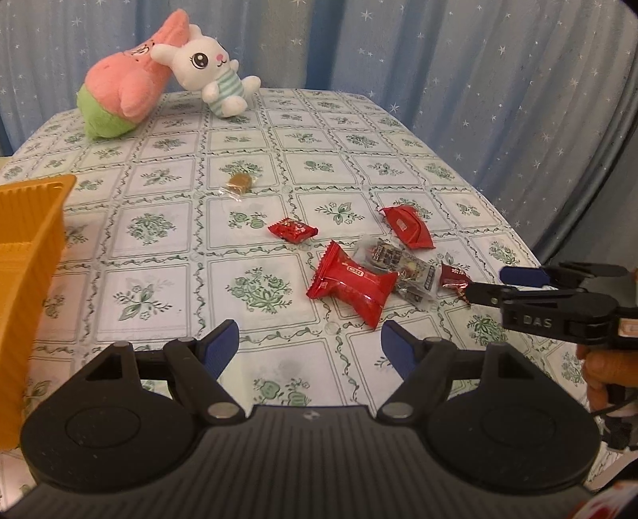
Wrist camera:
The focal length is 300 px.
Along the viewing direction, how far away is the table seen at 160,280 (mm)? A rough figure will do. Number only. 234
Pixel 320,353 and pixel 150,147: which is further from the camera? pixel 150,147
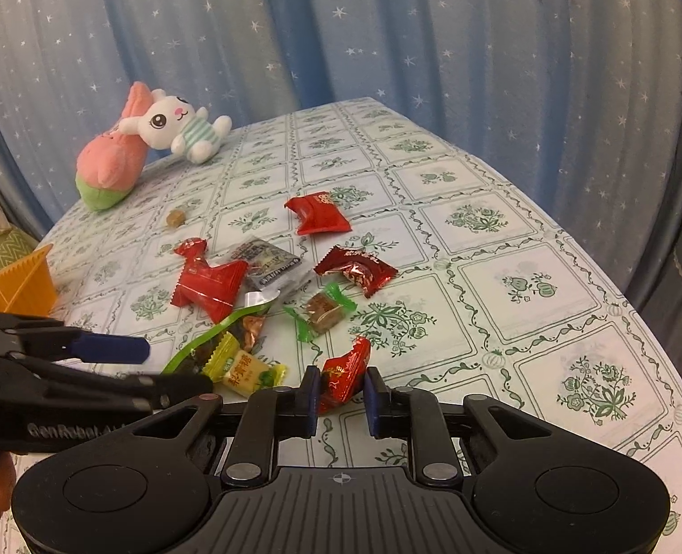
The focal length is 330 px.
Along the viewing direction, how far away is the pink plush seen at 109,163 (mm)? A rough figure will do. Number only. 434
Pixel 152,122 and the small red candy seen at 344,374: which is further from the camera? pixel 152,122
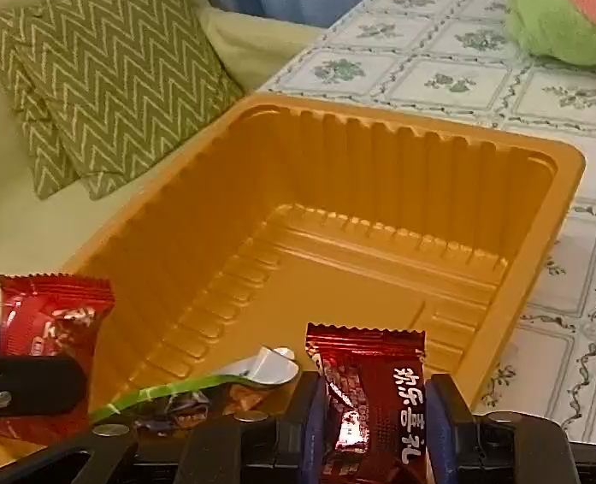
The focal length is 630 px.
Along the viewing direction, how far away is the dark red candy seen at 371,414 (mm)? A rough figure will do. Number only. 136
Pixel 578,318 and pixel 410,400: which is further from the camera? pixel 578,318
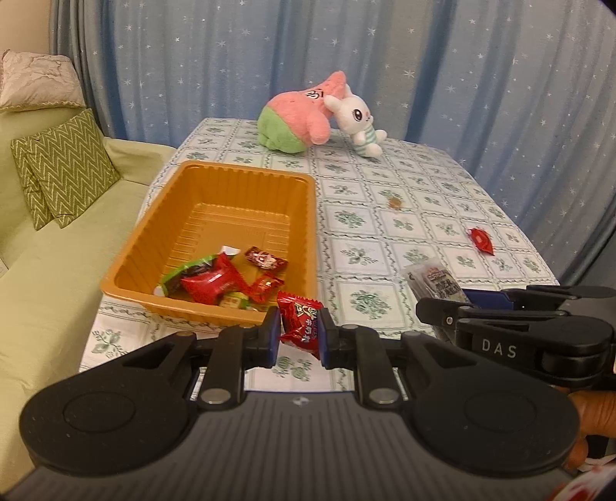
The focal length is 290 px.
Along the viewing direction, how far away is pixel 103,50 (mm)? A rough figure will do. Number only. 825
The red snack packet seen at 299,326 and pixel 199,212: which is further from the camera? pixel 199,212
